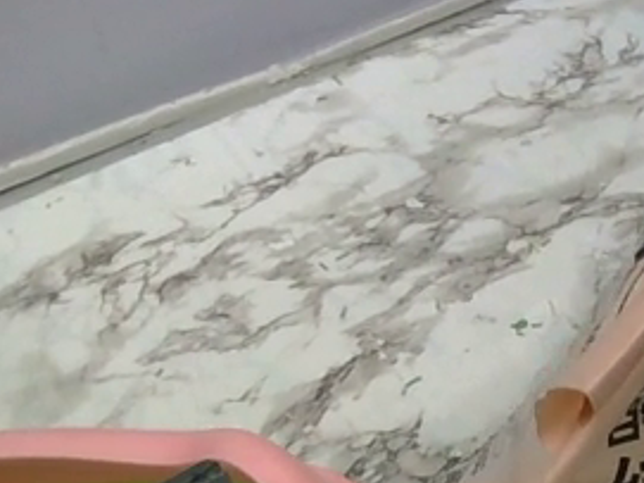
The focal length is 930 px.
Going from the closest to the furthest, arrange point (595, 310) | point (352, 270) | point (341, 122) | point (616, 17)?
1. point (595, 310)
2. point (352, 270)
3. point (341, 122)
4. point (616, 17)

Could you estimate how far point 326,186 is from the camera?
617 millimetres

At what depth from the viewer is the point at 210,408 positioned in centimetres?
51.2

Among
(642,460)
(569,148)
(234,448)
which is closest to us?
(642,460)

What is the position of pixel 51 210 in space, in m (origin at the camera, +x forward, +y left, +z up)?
(0.636, 0.169, 0.017)

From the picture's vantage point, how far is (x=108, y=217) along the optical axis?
626 millimetres

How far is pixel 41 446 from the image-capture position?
0.331 metres

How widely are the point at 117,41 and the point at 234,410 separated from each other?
11.07 inches

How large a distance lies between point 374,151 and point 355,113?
4.2 cm

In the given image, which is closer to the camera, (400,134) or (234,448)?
(234,448)

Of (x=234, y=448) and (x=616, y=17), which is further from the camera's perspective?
(x=616, y=17)

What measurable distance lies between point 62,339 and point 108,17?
217mm

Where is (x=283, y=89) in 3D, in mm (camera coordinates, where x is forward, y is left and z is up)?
(693, 24, 106)

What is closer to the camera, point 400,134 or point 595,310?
point 595,310

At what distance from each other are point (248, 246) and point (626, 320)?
0.418 m

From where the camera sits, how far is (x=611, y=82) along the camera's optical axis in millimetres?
651

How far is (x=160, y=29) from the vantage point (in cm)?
67.0

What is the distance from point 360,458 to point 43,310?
8.57 inches

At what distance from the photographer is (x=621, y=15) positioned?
70.2 cm

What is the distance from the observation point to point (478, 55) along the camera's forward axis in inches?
27.19

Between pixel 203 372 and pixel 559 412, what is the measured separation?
1.183ft

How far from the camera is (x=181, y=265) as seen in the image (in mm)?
587

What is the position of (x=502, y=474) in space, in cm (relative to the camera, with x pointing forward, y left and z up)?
(28.1, -5.6, -7.2)
